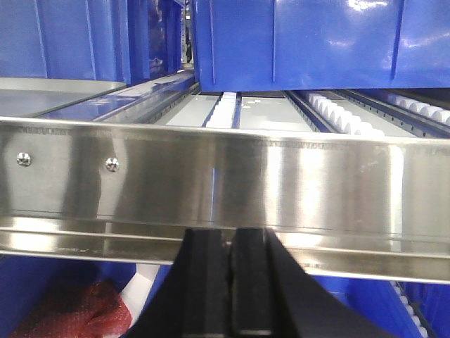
- Is the steel rail at pixel column 225, row 183 still farther away than 5 cm along the line the tool tip is pointing? Reply YES or NO.
- YES
- hand lined up w/ the steel rail at pixel column 225, row 183 to within 0.9 cm? Reply YES or NO.
- NO
